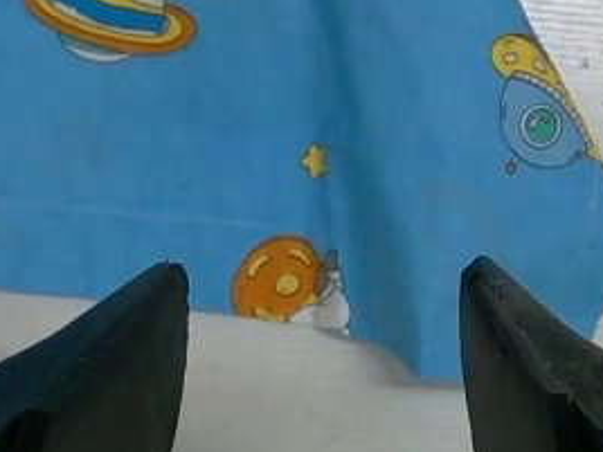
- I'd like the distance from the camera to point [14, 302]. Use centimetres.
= 30.9
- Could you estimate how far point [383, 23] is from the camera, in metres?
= 0.296
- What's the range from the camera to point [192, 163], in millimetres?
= 305
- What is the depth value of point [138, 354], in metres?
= 0.114
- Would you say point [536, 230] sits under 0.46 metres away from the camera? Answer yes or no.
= Yes
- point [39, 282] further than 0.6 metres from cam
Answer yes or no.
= No
